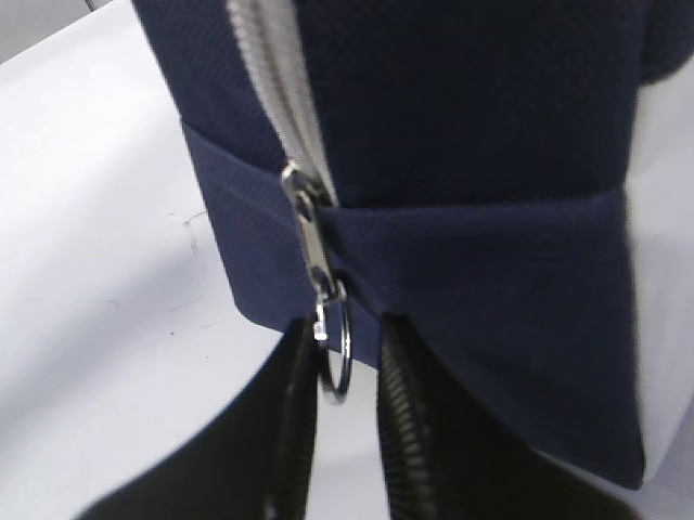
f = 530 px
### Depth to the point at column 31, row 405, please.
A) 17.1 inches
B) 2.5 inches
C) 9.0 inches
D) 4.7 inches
C

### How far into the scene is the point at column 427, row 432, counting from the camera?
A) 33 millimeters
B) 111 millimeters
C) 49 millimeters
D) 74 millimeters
D

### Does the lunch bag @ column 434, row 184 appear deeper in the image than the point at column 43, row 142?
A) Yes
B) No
B

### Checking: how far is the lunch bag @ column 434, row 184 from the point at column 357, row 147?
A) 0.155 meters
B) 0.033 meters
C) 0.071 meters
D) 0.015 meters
D

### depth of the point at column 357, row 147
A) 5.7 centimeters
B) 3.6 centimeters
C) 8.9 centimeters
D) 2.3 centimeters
C

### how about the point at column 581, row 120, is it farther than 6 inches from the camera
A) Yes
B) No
B

